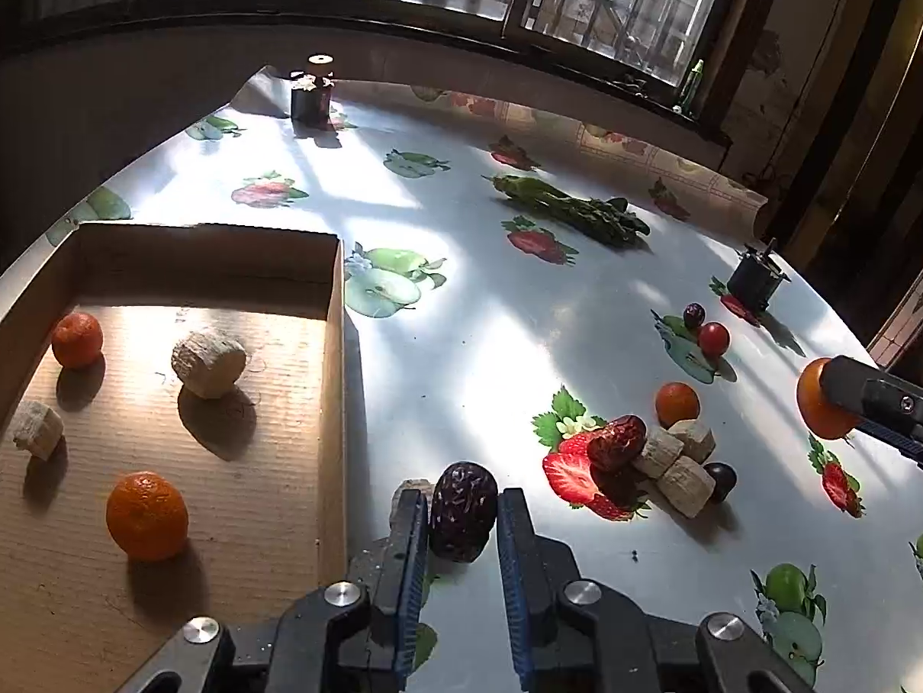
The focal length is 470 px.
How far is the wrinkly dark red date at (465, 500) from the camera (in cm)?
12.4
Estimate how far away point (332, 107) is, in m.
0.592
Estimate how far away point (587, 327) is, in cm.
35.3
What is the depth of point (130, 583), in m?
0.143
